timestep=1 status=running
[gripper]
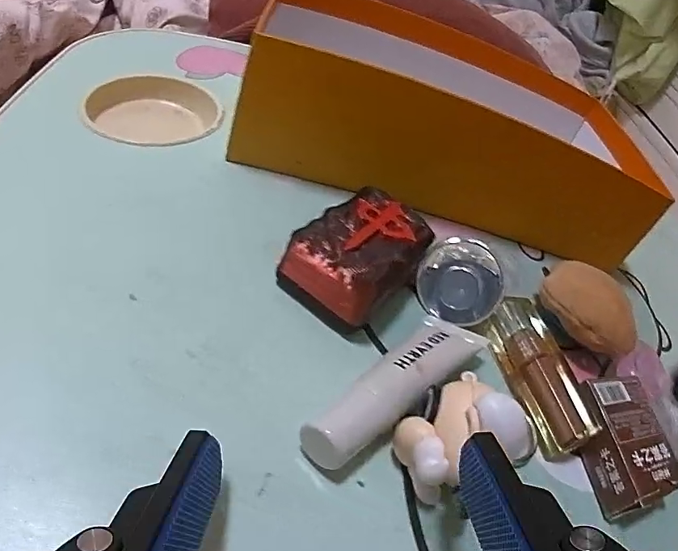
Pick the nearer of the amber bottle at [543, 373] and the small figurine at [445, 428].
small figurine

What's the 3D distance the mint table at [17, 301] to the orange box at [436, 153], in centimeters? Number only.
18.5

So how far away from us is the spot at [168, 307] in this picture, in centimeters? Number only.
16.4

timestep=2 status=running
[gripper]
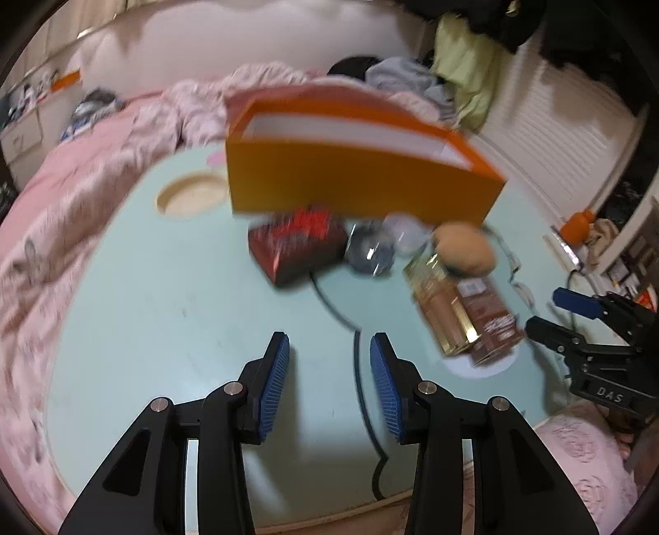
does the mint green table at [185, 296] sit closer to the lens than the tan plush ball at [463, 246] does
yep

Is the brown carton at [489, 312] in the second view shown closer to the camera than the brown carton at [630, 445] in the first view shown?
yep

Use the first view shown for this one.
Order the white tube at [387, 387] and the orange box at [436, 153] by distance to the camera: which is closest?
white tube

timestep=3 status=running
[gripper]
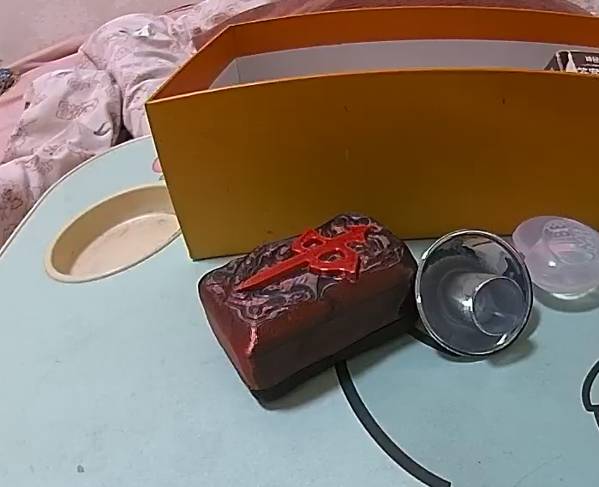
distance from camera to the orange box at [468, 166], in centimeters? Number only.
17.3

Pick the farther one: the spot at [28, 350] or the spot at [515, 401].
spot at [28, 350]

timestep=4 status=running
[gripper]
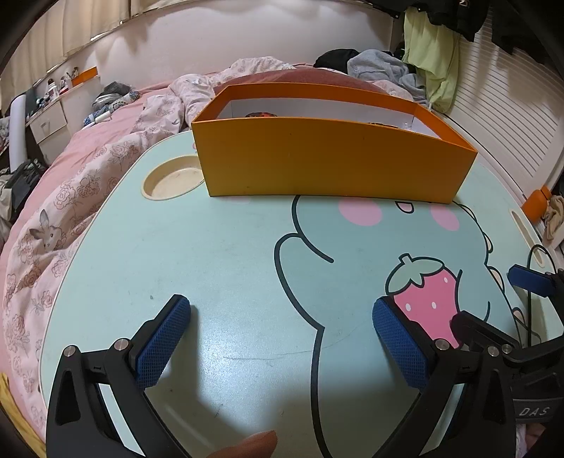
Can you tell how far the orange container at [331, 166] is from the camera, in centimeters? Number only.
14.6

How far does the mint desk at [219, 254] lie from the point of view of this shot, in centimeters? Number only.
13.7

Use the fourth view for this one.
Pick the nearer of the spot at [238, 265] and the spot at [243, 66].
spot at [238, 265]

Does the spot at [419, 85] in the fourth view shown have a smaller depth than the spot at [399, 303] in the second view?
nope

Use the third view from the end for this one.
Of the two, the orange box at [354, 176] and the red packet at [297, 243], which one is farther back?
orange box

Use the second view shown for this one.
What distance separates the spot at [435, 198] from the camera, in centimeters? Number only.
19.3

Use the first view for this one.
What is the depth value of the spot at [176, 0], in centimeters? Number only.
47.4

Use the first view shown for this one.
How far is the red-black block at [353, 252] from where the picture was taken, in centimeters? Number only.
17.3

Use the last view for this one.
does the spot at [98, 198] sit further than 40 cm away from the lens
nope

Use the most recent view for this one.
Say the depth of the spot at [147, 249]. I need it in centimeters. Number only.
13.8

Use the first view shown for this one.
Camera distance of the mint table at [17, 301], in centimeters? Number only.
14.4

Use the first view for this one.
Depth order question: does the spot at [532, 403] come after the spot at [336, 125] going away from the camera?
nope

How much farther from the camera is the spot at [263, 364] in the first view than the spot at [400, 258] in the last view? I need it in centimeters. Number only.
2.5

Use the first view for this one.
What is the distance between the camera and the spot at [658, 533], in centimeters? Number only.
15.9

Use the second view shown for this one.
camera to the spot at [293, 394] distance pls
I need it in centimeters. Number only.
11.5

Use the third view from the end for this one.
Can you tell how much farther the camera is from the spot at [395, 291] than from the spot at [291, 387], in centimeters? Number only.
4.9

